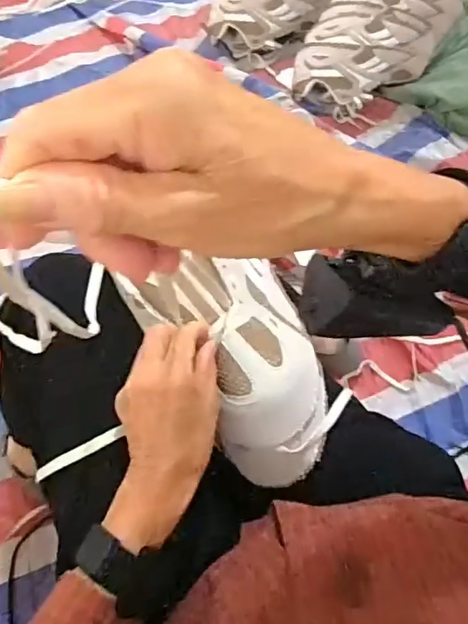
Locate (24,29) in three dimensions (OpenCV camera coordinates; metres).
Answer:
(-0.462, -0.619, 1.019)

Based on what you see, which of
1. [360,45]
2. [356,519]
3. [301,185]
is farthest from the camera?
[360,45]

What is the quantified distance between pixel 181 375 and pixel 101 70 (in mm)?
866

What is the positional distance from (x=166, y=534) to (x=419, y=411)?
0.529 meters

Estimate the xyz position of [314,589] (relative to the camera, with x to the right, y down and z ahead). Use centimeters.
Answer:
(4.9, 15.9, 33.8)

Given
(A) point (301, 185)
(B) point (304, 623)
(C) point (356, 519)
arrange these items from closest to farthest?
(A) point (301, 185), (B) point (304, 623), (C) point (356, 519)

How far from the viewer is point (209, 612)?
1.230 ft

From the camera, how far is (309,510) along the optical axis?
38.7 cm

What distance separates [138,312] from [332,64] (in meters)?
0.640

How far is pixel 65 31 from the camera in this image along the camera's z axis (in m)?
1.000

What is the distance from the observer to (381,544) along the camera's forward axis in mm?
328

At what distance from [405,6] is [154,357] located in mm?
856

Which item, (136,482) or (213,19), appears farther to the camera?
(213,19)

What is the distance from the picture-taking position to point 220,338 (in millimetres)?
428

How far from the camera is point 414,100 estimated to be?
0.916 meters

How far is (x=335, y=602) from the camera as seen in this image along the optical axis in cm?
31.8

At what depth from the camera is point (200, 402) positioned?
38.2 centimetres

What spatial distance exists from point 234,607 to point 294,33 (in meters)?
0.975

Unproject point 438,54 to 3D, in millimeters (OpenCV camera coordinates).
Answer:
(401, -501, 886)

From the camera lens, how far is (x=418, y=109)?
0.919m

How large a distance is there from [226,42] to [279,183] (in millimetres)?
1004

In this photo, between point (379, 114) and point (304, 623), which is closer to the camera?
point (304, 623)

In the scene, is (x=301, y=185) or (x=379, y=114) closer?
(x=301, y=185)
